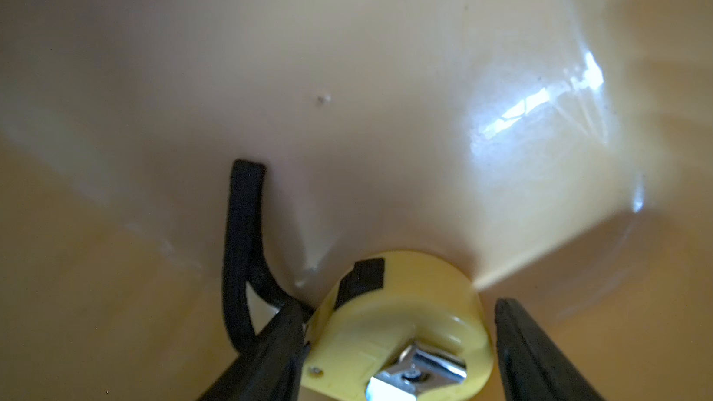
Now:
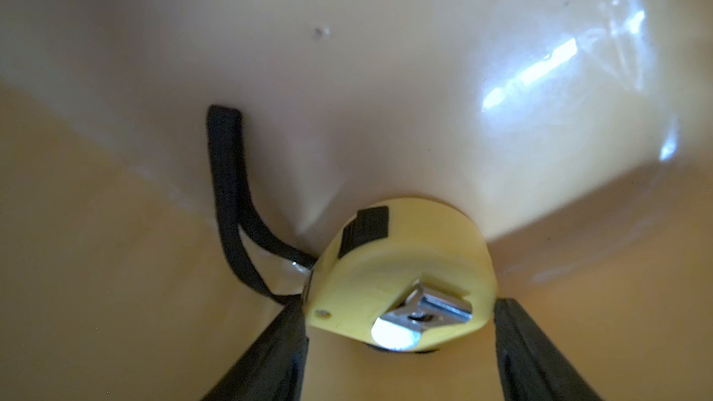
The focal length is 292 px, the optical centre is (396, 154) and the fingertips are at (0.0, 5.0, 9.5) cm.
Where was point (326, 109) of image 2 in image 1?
[326, 167]
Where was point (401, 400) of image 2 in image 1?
out of view
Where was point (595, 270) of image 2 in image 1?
[584, 317]
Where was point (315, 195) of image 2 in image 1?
[314, 247]
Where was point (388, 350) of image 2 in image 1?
out of view
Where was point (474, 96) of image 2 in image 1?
[461, 156]
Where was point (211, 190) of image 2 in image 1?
[223, 243]
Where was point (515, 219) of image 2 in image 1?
[504, 266]
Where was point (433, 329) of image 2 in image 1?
[428, 392]
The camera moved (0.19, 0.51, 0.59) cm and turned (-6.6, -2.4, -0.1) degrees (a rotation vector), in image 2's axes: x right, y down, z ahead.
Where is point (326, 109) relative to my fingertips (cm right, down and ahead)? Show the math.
In image 1: (326, 167)
Lens distortion: small, but non-square pixels can throw off triangulation
Depth ≈ 8.1 cm
Right of the camera = (x - centre x) * depth / focal length = (326 - 396) * 8.1 / 292 = -1.9 cm
Down from the camera = (y - centre y) * depth / focal length = (109 - 154) * 8.1 / 292 = -1.2 cm
Offset = (right, down, depth) - fingertips = (-1.9, -1.2, 8.1) - (0.0, 5.0, 9.5) = (-1.9, -6.2, -1.4) cm
Between the fingers? no
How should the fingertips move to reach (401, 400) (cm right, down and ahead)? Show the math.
In image 1: out of view, so can't triangulate
Depth ≈ 10.2 cm
Right of the camera ≈ 0.2 cm
Down from the camera ≈ 8.1 cm
Offset = (right, down, depth) - fingertips = (0.2, 8.1, 10.2) - (0.0, 5.0, 9.5) = (0.2, 3.1, 0.7) cm
Between the fingers? no
